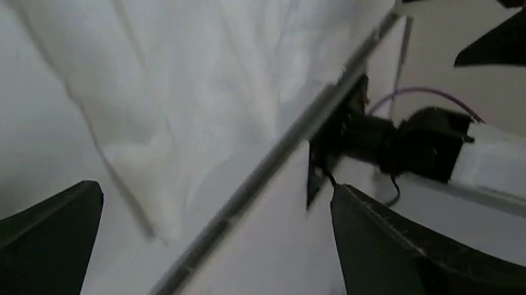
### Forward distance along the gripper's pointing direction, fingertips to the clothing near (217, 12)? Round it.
14 cm

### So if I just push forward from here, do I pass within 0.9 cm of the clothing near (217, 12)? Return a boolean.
false

